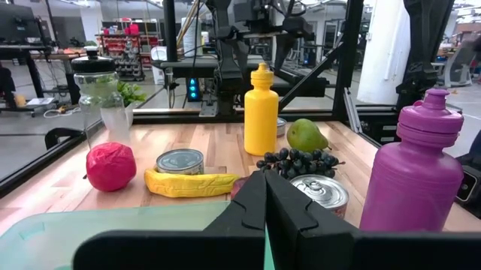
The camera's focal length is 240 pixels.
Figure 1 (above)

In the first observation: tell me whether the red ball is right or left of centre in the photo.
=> Left
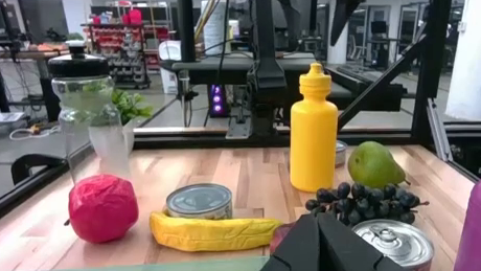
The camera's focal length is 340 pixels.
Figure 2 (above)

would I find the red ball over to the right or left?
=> Left
